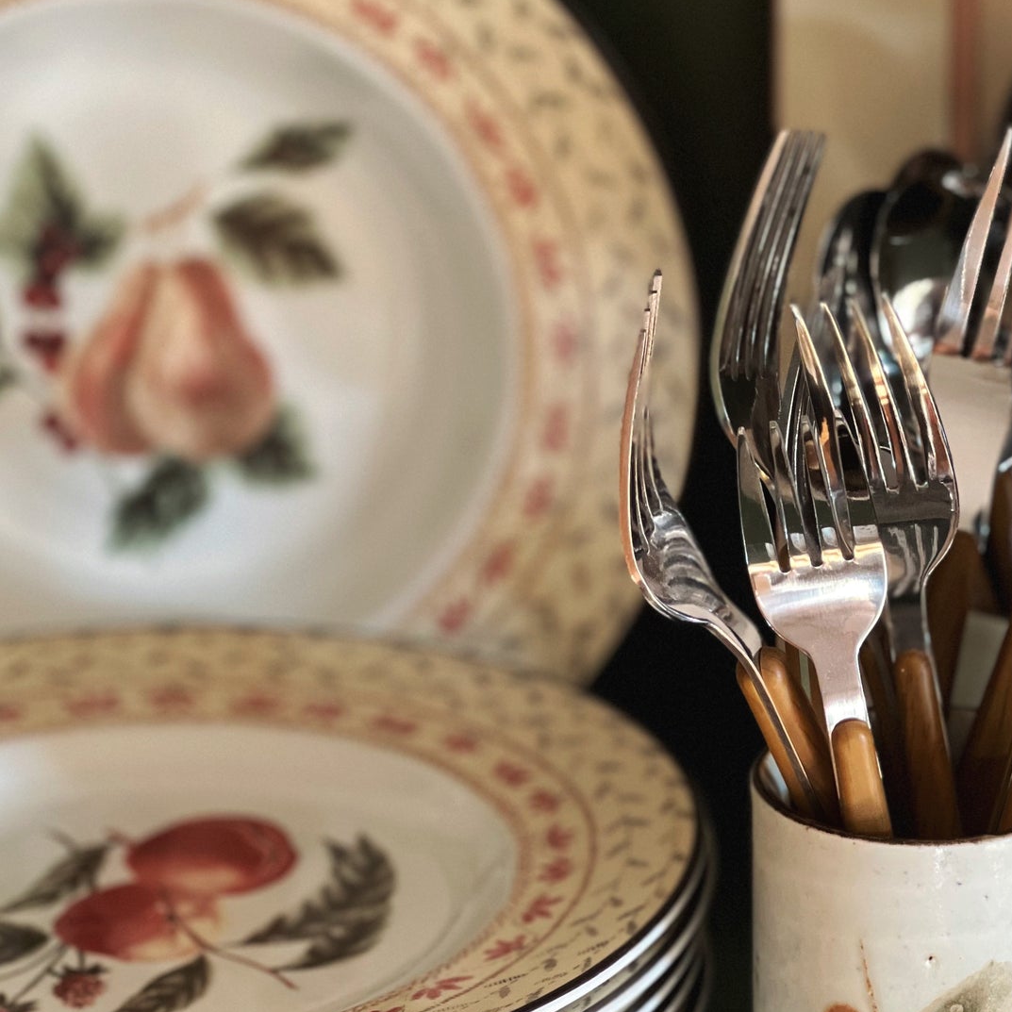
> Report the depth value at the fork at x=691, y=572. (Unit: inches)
Approximately 24.5 inches.
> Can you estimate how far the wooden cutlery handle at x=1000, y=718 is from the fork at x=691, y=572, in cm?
Looks like 8.2 centimetres.
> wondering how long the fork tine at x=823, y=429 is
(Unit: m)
0.054 metres.
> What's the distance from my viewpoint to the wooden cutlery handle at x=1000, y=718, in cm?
Looks like 65.1 centimetres.
